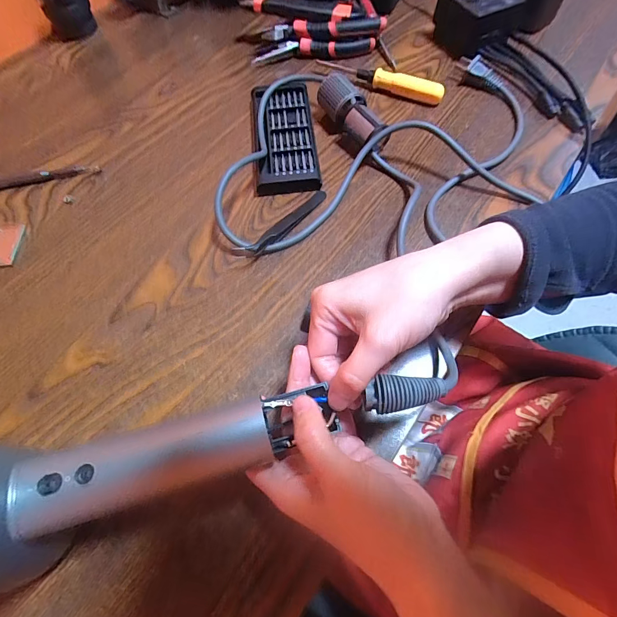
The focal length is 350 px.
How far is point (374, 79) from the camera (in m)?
0.419
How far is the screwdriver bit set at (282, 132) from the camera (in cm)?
39.0
